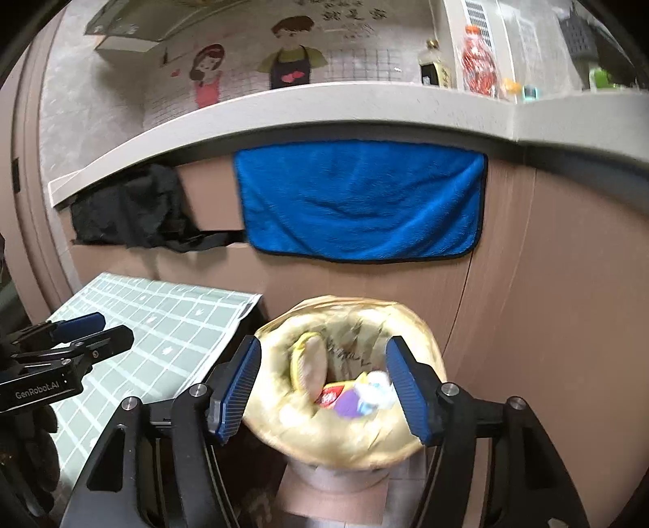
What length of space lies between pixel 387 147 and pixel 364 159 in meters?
0.035

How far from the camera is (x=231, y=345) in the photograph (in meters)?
0.353

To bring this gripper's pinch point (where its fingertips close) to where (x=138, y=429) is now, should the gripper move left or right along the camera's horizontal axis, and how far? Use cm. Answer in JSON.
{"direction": "left", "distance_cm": 5.9}

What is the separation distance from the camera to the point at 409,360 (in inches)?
3.75

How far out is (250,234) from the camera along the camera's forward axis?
37.8 cm

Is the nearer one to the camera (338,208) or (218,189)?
(338,208)

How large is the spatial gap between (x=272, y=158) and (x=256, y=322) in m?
0.283

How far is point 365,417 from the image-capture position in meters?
0.223

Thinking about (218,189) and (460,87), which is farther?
(460,87)

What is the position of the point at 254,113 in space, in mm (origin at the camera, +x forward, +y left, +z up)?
(277, 93, 218)

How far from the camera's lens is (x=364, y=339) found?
39.5 centimetres

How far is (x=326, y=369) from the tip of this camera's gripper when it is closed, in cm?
28.0

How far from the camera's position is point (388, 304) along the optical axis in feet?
1.256

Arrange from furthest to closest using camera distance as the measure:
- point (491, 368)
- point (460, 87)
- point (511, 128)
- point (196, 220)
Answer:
point (460, 87) > point (196, 220) > point (491, 368) > point (511, 128)

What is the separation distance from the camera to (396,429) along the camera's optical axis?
0.212 m

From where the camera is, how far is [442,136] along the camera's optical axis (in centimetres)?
26.0

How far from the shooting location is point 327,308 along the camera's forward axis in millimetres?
383

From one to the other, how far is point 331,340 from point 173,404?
34.4 centimetres

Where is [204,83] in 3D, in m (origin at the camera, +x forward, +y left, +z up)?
(0.747, 0.510, 0.829)

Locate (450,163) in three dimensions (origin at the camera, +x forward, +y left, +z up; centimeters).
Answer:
(27.1, -16.5, 14.5)

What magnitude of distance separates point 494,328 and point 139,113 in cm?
161.0

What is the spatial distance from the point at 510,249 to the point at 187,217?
525 millimetres

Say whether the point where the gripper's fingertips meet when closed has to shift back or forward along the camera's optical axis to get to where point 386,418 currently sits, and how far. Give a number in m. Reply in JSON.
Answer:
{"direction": "forward", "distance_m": 0.091}

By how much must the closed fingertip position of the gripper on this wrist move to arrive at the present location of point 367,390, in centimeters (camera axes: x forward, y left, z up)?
(13.8, -5.1, -9.7)

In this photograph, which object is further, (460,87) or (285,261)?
(460,87)

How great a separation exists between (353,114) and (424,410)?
30.4 centimetres

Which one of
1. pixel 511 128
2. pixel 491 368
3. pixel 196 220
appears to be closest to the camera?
pixel 511 128
